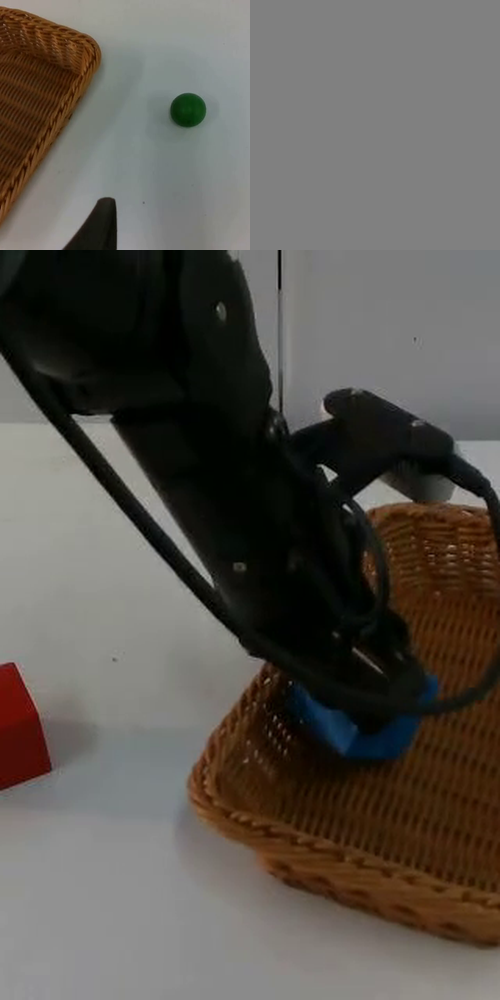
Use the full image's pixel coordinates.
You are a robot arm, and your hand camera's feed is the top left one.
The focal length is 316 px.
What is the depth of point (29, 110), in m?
0.41
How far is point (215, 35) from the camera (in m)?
0.47
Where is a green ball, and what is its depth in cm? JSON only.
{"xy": [188, 109], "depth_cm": 38.3}
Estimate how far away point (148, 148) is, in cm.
40.1
